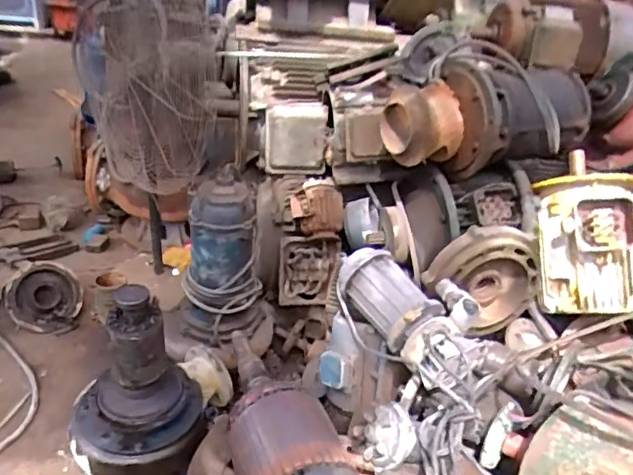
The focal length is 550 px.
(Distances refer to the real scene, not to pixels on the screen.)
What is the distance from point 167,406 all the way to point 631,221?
1308 mm

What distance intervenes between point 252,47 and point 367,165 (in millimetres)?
653

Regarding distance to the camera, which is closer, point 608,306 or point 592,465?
point 592,465

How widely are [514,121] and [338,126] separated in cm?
52.9

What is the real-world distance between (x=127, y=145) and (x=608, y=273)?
5.746ft

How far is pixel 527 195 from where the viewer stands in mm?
1534

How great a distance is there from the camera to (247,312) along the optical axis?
5.668ft

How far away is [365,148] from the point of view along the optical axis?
1.649 meters

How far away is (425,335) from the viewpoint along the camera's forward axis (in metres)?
1.327

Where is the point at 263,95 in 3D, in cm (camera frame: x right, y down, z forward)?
(-19.6, -52.0, 200.5)

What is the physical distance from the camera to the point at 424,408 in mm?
1435

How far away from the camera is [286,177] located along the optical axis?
1983 millimetres

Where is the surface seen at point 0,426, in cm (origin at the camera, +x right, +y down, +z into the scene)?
(-93.3, 55.9, 161.5)

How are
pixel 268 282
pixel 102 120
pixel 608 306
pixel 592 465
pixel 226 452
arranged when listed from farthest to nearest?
pixel 102 120 → pixel 268 282 → pixel 608 306 → pixel 226 452 → pixel 592 465

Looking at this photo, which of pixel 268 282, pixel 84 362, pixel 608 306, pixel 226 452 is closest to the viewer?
pixel 226 452

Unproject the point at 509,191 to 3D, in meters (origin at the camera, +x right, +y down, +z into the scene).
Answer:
(0.550, -0.131, 1.560)

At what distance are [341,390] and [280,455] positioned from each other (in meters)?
0.454

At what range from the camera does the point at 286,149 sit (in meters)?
2.049

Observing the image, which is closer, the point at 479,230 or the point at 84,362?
the point at 479,230

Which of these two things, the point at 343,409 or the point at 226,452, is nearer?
the point at 226,452

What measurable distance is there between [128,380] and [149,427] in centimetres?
12.7

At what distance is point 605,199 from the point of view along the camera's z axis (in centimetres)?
148.8

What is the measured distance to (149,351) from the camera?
1.300m
